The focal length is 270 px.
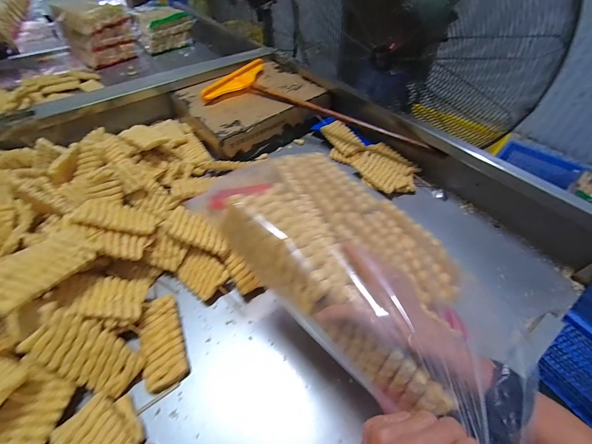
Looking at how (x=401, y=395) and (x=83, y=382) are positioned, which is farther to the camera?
(x=83, y=382)

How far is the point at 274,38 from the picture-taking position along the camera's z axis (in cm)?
126.7

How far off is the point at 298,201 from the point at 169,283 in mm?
371

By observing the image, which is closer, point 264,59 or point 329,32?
point 329,32

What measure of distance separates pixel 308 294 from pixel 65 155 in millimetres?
737

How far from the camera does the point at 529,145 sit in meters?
1.57

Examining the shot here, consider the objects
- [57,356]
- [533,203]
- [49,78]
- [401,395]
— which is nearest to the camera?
[401,395]

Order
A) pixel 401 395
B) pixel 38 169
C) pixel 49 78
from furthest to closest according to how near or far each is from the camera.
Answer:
pixel 49 78 → pixel 38 169 → pixel 401 395

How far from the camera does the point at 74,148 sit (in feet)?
2.29

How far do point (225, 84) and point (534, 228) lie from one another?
946 mm

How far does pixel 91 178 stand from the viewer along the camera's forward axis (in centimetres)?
58.4

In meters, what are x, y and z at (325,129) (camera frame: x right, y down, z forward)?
(0.095, -0.300, 0.863)

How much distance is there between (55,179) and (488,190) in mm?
1032

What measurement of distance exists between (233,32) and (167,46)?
513 mm

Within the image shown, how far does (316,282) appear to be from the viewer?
294 mm

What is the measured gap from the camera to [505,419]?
0.23 metres

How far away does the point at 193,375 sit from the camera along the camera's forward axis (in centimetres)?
46.1

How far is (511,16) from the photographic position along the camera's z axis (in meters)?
0.57

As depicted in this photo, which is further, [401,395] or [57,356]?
[57,356]

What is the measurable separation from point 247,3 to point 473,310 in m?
1.40

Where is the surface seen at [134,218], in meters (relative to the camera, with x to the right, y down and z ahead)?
(-0.341, -0.007, 0.564)

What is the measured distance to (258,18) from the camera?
1.20 metres

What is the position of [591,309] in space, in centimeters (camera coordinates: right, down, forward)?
(135.3, 39.9, 122.1)
